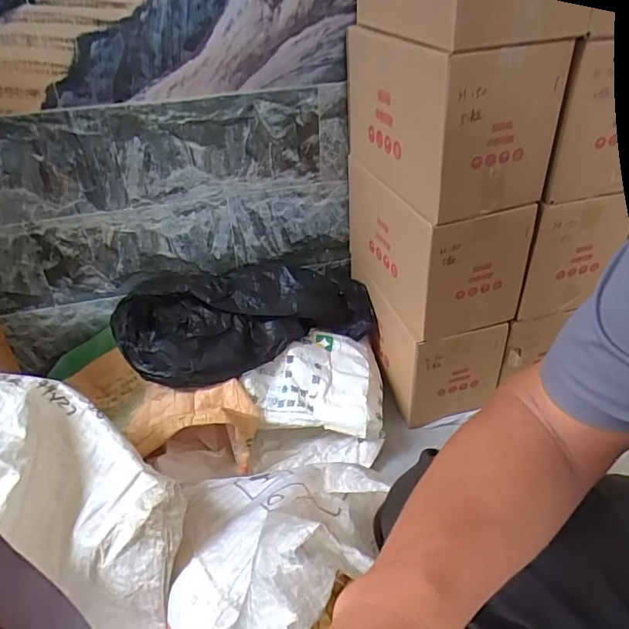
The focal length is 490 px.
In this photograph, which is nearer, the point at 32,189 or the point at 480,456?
the point at 480,456

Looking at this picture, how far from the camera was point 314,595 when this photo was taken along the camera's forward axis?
0.35 metres

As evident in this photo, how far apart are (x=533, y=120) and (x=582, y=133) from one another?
8.9 centimetres

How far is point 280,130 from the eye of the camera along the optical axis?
1.08 metres

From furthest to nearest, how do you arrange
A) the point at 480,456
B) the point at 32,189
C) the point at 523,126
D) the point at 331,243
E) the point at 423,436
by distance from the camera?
1. the point at 331,243
2. the point at 423,436
3. the point at 32,189
4. the point at 523,126
5. the point at 480,456

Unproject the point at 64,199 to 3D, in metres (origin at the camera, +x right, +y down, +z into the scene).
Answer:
(-0.480, -0.220, 0.951)

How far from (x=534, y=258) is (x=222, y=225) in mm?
650

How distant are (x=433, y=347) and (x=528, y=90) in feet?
1.49

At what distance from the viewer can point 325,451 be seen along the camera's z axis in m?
0.99

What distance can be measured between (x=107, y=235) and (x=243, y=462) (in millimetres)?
539

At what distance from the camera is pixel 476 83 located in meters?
0.68

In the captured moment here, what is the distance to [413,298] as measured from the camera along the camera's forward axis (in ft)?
3.05

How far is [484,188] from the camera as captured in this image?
0.78m

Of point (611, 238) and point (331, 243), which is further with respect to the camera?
point (331, 243)

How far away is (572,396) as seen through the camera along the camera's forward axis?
318 millimetres

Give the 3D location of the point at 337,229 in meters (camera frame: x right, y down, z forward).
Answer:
(0.056, -0.210, 1.215)

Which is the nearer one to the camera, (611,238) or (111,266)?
(611,238)

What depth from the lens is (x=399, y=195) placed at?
0.90 meters

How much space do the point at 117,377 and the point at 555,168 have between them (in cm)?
92.8

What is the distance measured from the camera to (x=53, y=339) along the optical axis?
112.7 cm

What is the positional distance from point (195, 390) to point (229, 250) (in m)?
0.35

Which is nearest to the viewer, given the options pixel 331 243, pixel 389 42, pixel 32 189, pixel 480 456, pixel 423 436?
pixel 480 456

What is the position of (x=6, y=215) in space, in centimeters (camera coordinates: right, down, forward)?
(-57.6, -18.6, 92.5)
